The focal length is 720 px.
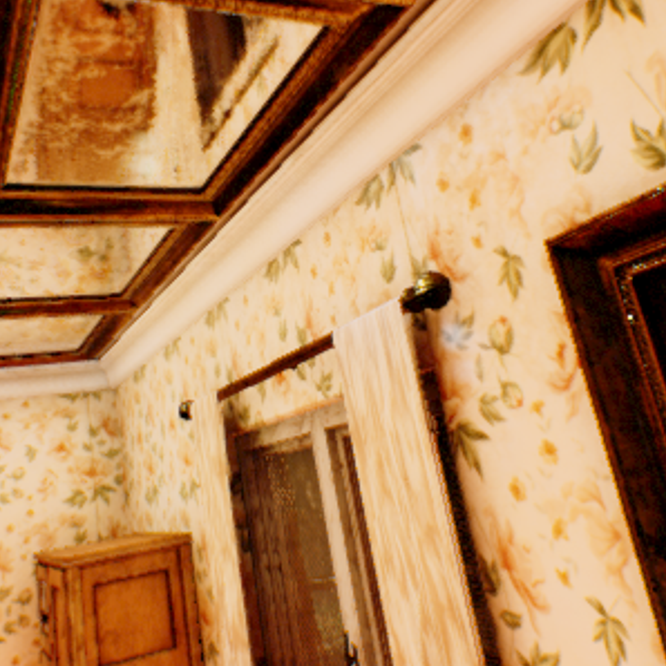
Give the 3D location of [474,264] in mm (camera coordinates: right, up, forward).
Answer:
(369, 191, 1911)

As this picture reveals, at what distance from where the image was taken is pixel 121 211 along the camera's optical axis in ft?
8.57

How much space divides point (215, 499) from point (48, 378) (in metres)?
2.63

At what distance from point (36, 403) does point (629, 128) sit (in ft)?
16.1

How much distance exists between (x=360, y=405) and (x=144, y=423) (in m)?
3.06

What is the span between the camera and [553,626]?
71.2 inches

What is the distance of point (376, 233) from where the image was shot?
7.53 ft

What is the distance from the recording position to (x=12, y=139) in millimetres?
1973

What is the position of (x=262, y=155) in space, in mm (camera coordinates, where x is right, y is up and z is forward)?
(-245, 618, 2386)

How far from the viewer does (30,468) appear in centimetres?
524

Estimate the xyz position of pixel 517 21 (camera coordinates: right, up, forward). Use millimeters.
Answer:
(431, 737, 1631)

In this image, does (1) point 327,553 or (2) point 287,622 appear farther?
(1) point 327,553

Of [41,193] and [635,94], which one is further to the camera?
[41,193]

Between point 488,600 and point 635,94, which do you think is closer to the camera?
point 635,94

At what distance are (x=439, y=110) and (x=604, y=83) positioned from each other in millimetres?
503

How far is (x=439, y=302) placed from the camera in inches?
74.3

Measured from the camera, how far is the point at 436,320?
2071mm

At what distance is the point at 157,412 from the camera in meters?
4.62

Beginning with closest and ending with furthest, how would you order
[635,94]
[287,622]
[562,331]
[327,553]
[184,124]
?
[635,94] → [562,331] → [184,124] → [287,622] → [327,553]

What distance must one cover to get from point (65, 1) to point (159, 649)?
3.47 meters

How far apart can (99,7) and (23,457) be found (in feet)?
14.5

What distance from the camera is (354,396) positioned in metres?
2.24

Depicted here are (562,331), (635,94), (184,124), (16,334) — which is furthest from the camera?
(16,334)
